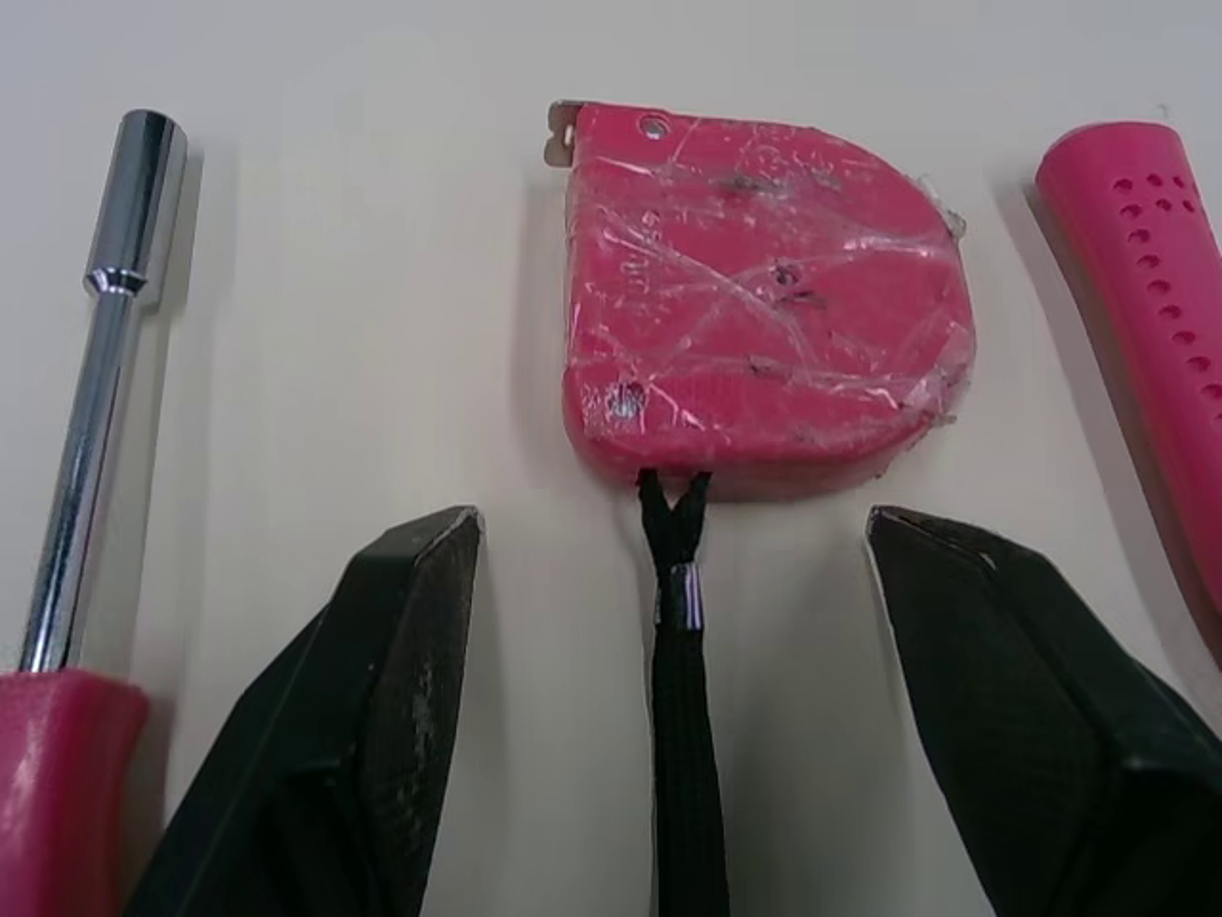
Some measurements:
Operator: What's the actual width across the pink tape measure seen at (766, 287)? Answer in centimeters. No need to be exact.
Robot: 6
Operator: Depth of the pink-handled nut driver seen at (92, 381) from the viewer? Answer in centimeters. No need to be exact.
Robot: 10
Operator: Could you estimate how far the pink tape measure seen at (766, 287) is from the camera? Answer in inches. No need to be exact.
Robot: 4
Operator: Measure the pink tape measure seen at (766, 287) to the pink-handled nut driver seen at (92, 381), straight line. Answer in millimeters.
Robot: 94
